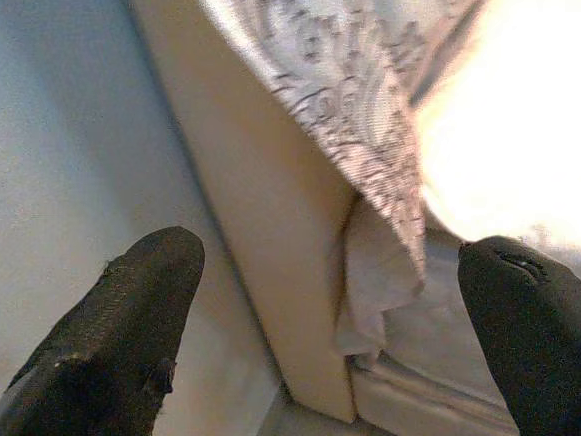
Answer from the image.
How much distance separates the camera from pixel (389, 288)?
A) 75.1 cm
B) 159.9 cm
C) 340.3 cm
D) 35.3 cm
D
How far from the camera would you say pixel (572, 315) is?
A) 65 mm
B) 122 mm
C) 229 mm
A
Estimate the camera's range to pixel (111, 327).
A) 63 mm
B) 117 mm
A
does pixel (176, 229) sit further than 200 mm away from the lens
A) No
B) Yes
A
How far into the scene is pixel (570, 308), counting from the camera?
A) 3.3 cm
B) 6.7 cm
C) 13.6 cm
B
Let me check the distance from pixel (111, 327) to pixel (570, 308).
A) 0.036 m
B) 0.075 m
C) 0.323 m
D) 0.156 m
B
